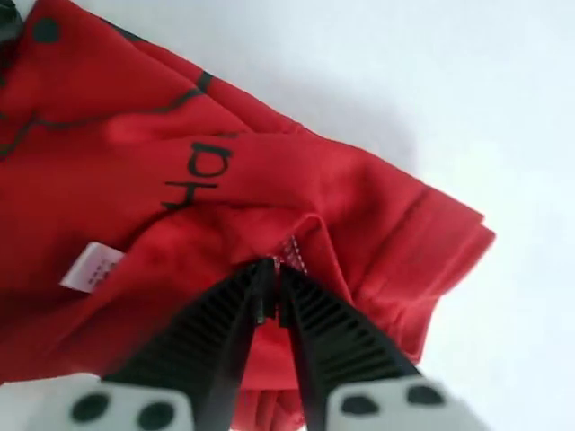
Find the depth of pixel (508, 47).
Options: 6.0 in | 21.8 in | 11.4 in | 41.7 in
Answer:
6.0 in
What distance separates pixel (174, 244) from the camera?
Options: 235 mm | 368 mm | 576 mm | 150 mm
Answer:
150 mm
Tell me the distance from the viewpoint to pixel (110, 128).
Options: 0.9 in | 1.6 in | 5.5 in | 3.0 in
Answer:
5.5 in
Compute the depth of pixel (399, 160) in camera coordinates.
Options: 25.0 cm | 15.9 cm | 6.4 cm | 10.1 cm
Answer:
15.9 cm
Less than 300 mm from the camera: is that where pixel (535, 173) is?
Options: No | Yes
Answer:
Yes
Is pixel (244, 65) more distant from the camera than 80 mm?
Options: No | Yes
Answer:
Yes
